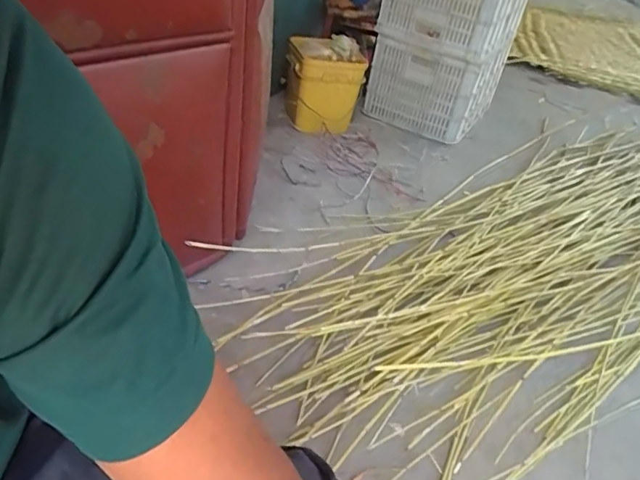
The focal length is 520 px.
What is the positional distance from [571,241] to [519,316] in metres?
0.375

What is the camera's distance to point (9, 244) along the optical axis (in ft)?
0.671

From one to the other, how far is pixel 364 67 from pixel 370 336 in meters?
1.121

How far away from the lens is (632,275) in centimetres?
135.9

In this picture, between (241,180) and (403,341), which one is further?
(241,180)

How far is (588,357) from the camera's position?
1.118 m

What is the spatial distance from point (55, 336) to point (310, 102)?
1669 millimetres

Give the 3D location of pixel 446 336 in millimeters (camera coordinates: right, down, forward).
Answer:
(261, 198, 1072)

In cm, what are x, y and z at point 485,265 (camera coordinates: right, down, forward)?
(39.8, 6.2, 124.9)

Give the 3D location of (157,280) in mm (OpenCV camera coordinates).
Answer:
(-78, 20, 249)

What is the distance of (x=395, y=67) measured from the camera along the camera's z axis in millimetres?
1936

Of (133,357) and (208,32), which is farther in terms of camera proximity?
(208,32)

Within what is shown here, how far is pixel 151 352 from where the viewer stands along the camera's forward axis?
24.3cm

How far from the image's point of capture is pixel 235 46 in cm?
95.7

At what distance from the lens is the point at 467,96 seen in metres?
1.816

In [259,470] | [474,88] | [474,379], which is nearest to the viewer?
[259,470]

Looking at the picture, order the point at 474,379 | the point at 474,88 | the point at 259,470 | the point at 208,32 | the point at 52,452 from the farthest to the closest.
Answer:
the point at 474,88 > the point at 474,379 > the point at 208,32 > the point at 52,452 > the point at 259,470

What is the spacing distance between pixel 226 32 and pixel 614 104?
219.0cm

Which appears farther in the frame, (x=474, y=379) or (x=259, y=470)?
(x=474, y=379)

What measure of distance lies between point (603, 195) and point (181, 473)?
1.659 m

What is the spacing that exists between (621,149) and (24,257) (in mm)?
2210

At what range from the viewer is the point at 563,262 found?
4.291 ft

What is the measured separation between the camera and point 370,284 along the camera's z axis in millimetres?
1136
